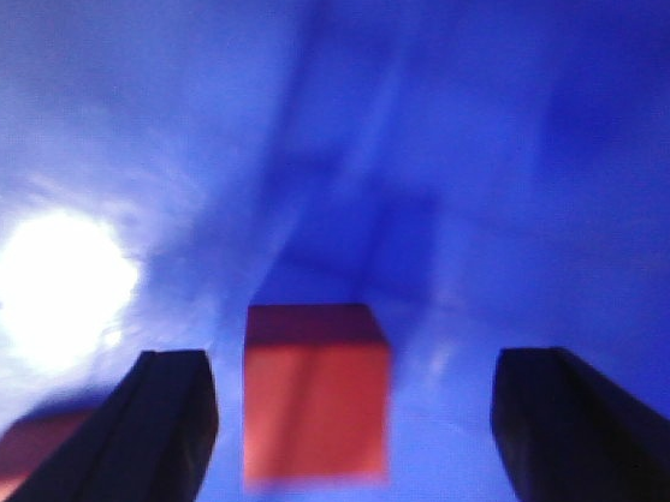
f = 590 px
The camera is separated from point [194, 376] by 10 centimetres.
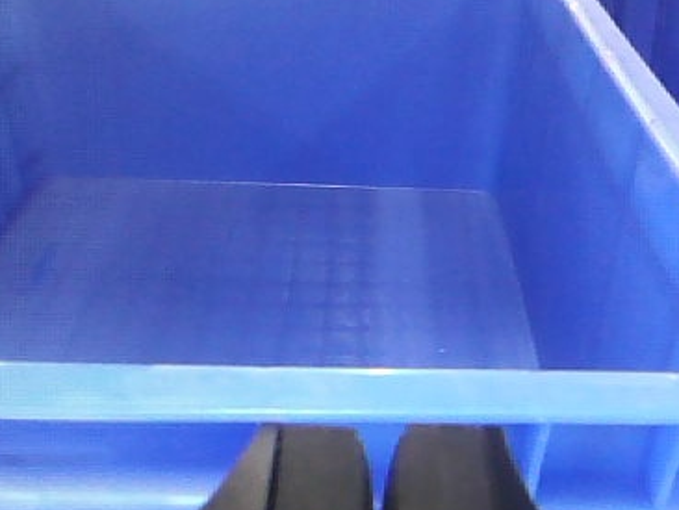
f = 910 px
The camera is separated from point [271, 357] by 44 centimetres.
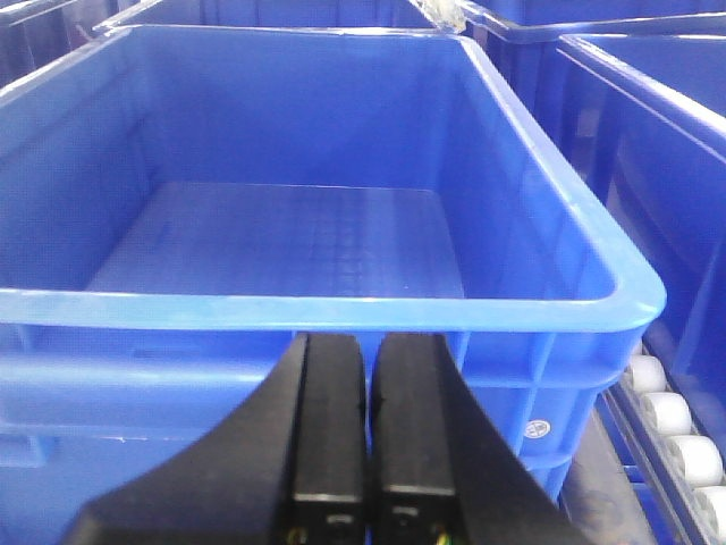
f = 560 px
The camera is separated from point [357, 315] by 17 centimetres.
